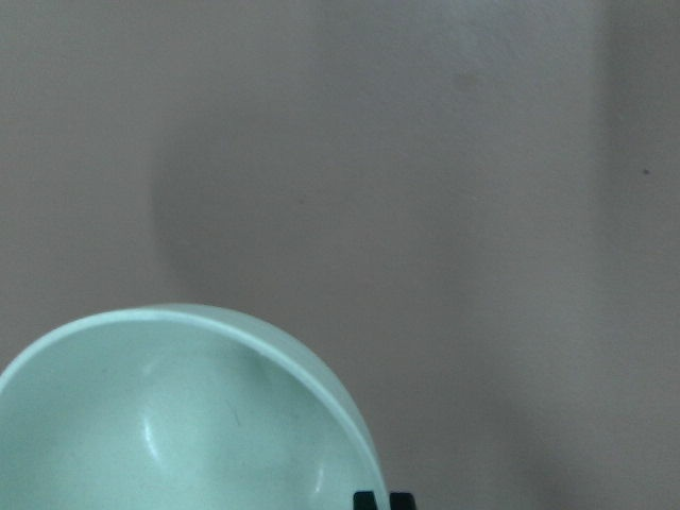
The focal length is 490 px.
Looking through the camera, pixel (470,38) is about 26.0 cm away.
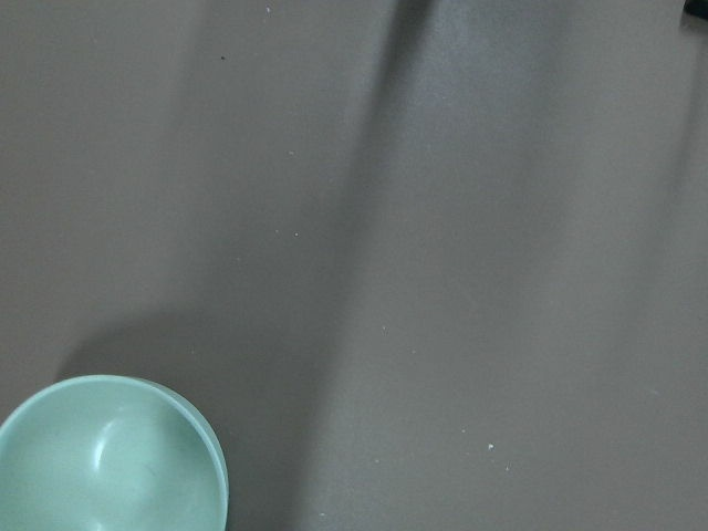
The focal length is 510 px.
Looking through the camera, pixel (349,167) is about 33.1 cm away.
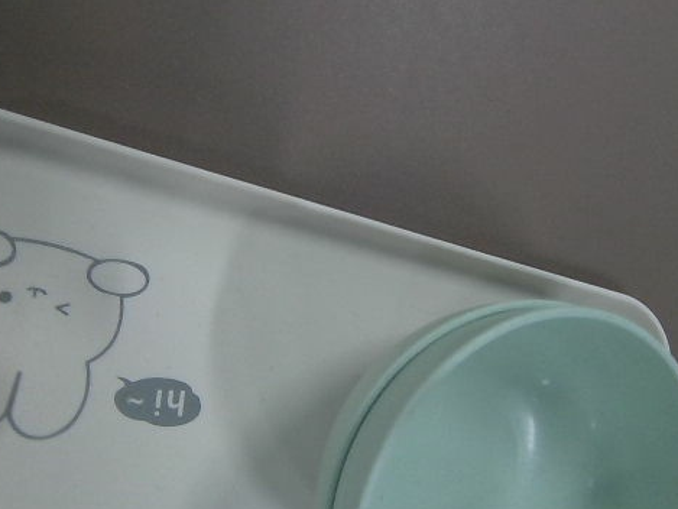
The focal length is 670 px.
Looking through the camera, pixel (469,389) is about 24.3 cm away.
